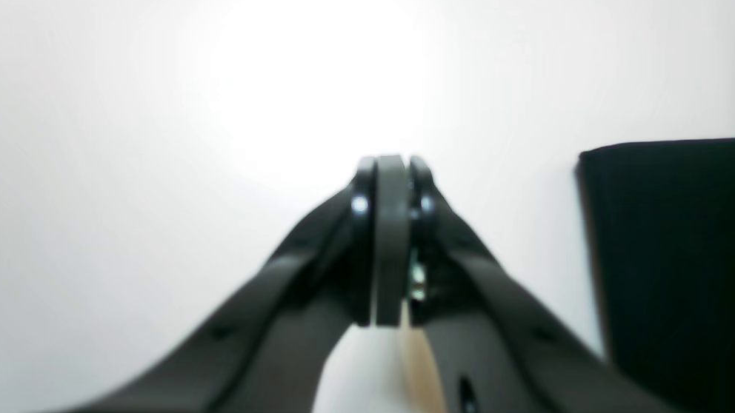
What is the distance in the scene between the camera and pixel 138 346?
0.191 metres

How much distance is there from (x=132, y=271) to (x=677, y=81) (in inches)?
11.40

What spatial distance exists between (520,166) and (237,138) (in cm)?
14.2

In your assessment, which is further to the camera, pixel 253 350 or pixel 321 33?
pixel 321 33

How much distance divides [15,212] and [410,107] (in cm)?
20.1

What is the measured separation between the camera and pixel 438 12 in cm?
21.0

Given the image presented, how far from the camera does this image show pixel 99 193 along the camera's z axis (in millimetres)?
202

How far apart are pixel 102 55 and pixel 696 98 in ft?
1.010

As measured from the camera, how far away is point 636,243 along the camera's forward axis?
18.7 centimetres

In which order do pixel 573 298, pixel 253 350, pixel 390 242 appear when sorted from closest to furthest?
pixel 253 350, pixel 390 242, pixel 573 298

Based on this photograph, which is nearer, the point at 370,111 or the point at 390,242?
the point at 390,242

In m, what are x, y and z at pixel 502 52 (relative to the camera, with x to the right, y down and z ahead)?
(0.070, -0.080, 0.206)

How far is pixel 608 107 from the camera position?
0.200m

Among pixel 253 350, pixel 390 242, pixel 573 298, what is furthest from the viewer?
pixel 573 298

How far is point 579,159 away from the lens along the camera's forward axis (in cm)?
19.6

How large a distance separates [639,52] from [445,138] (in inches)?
4.45

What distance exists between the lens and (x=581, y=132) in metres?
0.199

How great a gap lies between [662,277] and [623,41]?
0.401 feet

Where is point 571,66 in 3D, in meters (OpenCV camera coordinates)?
(0.106, -0.073, 0.204)

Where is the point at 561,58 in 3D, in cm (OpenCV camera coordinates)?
(10.1, -7.7, 20.4)

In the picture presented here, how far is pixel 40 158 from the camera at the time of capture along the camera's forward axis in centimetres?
20.5

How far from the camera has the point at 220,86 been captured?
0.208 metres

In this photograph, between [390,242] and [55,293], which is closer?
[390,242]
